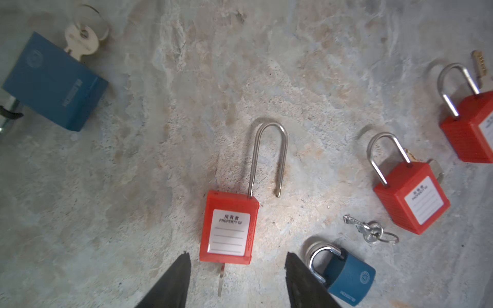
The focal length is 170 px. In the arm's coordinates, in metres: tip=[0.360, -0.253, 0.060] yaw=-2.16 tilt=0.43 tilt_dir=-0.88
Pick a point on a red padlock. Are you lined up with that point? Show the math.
Red padlock: pixel (229, 226)
Spot straight below the gripper: (230, 235)
Gap right in the picture ≈ -0.001 m
Gap up in the picture ≈ 0.007 m
Picture right, in the arm's axes = (cos(yaw), sin(yaw)) = (cos(-2.16), sin(-2.16)) = (-0.556, -0.831)
Picture up, in the arm's axes = (-sin(yaw), cos(yaw)) = (0.831, -0.556)
Move = gap right × picture right + gap up × picture up = -0.001 × (-0.556, -0.831) + 0.007 × (0.831, -0.556) = (0.006, -0.003) m
Goal = tip + move = (0.360, -0.253) + (0.006, -0.003) = (0.366, -0.256) m
Length of the move = √(0.006² + (-0.003)²) = 0.007 m
Lined up (within 0.02 m)? 0.007 < 0.02, so yes
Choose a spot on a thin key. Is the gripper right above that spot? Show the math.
Thin key: pixel (221, 280)
Spot straight below the gripper: (230, 235)
Gap right in the picture ≈ -0.007 m
Gap up in the picture ≈ -0.045 m
Picture right, in the arm's axes = (cos(yaw), sin(yaw)) = (cos(-2.16), sin(-2.16)) = (-0.556, -0.831)
Picture up, in the arm's axes = (-sin(yaw), cos(yaw)) = (0.831, -0.556)
Move = gap right × picture right + gap up × picture up = -0.007 × (-0.556, -0.831) + (-0.045) × (0.831, -0.556) = (-0.034, 0.031) m
Goal = tip + move = (0.360, -0.253) + (-0.034, 0.031) = (0.326, -0.222) m
Length of the move = √((-0.034)² + 0.031²) = 0.046 m
Lined up (within 0.02 m)? 0.046 ≥ 0.02, so no
